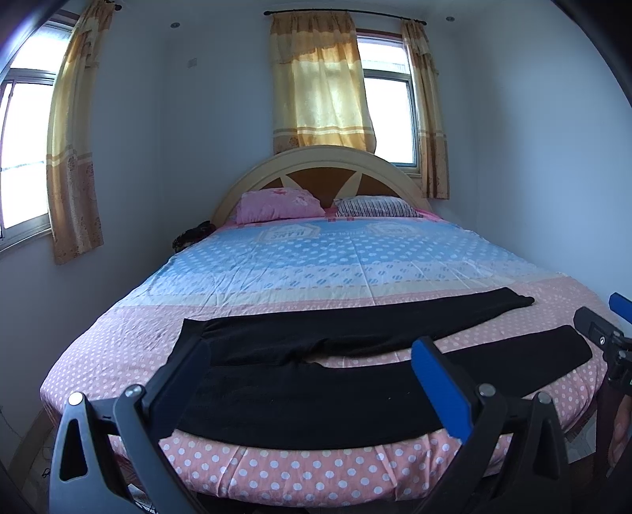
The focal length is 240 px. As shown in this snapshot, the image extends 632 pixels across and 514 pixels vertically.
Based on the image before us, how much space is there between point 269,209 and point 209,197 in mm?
807

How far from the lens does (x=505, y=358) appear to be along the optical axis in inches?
11.94

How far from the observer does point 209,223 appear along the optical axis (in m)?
1.98

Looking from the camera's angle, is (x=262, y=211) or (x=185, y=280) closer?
(x=185, y=280)

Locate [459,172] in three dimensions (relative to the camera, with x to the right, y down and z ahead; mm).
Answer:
(1444, -926, 1854)

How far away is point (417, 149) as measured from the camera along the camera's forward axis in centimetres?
186.8

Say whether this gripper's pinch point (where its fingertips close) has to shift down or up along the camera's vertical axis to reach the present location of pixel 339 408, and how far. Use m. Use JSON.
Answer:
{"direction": "down", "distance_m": 0.157}

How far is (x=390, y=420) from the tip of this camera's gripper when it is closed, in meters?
0.24

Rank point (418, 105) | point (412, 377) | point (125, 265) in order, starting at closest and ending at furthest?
point (412, 377) < point (125, 265) < point (418, 105)

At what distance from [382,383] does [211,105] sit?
7.738 feet

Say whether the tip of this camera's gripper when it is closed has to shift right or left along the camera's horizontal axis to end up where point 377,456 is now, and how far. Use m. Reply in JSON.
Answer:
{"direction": "right", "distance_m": 0.084}

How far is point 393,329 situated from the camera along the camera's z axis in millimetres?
451

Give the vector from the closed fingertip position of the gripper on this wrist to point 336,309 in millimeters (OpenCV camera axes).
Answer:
(63, 56, 411)

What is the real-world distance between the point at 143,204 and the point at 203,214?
585mm

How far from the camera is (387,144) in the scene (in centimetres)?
192.7

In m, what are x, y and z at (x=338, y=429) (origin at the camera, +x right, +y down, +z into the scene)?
(0.039, 0.207, 0.262)

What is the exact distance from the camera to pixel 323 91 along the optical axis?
165.3cm

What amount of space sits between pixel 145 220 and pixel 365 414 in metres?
2.05

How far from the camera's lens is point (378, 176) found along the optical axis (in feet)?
6.19

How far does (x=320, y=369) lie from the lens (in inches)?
14.40

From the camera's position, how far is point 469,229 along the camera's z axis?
80.07 inches

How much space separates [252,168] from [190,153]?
2.108 ft

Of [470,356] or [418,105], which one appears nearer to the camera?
[470,356]

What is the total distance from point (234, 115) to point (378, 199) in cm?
143.6

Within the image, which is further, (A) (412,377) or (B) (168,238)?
(B) (168,238)

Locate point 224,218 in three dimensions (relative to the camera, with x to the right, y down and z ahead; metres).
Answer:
(-0.740, -0.452, 2.011)

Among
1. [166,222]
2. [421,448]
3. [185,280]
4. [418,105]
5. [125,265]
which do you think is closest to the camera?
[421,448]
